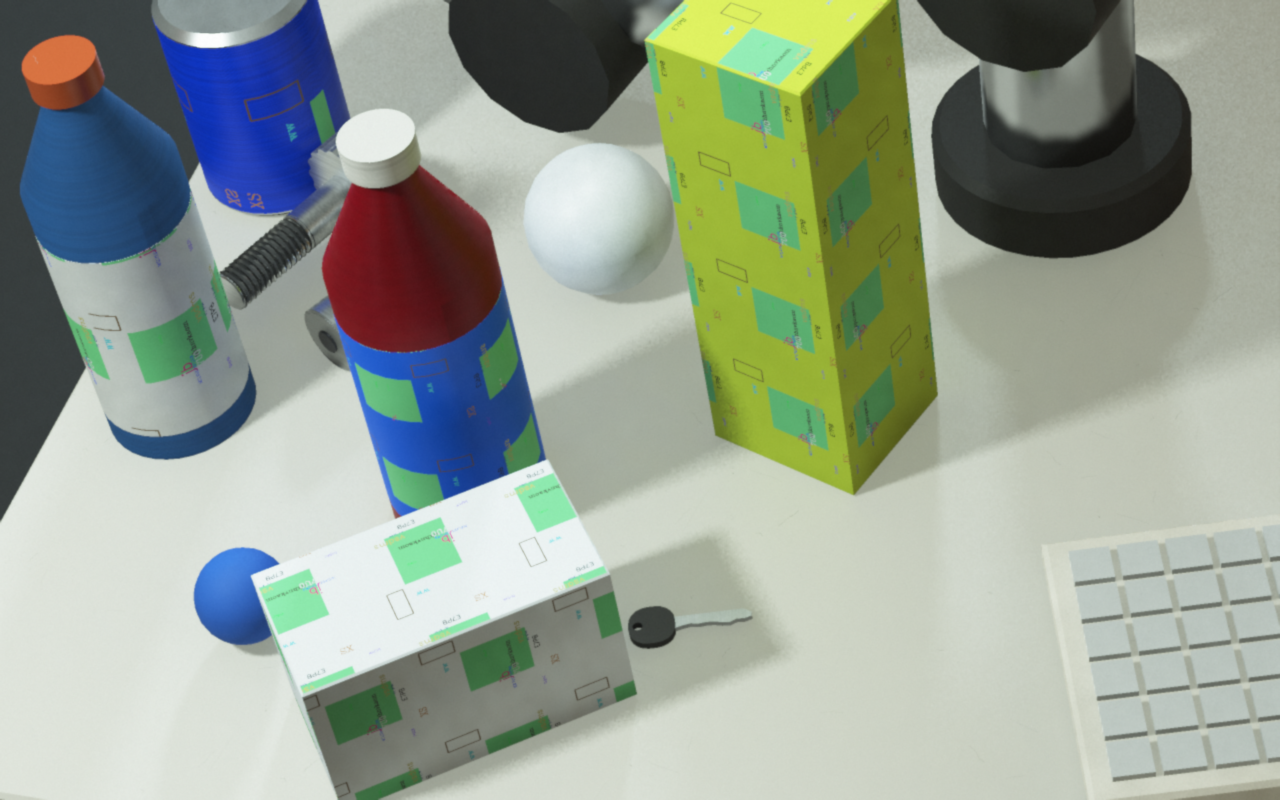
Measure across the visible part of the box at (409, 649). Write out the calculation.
Physical size ≈ 12.6 cm
Endpoints: (294, 695), (608, 572)
Size in the image = √((608 − 294)² + (695 − 572)²) = 337 px
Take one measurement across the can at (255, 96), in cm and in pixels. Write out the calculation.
Physical size ≈ 7.3 cm
Endpoints: (185, 116), (338, 74)
Size in the image = √((338 − 185)² + (116 − 74)²) = 159 px
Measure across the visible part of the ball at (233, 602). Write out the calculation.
Physical size ≈ 3.9 cm
Endpoints: (229, 643), (240, 547)
Size in the image = √((240 − 229)² + (643 − 547)²) = 97 px
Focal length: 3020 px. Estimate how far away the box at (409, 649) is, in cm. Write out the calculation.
Distance from the camera = focal length × physical size / size in the image = 3020 × 12.6 / 337 = 112.9 cm
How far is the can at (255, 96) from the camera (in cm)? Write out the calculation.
Distance from the camera = focal length × physical size / size in the image = 3020 × 7.3 / 159 = 138.7 cm
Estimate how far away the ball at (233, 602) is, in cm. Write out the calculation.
Distance from the camera = focal length × physical size / size in the image = 3020 × 3.9 / 97 = 121.4 cm
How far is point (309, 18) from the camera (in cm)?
136.1
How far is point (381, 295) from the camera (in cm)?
115.1
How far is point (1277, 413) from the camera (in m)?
1.25
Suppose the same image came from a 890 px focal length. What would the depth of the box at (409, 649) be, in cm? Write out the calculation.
Distance from the camera = focal length × physical size / size in the image = 890 × 12.6 / 337 = 33.3 cm
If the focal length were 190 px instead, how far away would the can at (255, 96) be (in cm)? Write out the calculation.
Distance from the camera = focal length × physical size / size in the image = 190 × 7.3 / 159 = 8.7 cm
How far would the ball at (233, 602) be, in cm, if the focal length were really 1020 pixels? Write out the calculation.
Distance from the camera = focal length × physical size / size in the image = 1020 × 3.9 / 97 = 41.0 cm
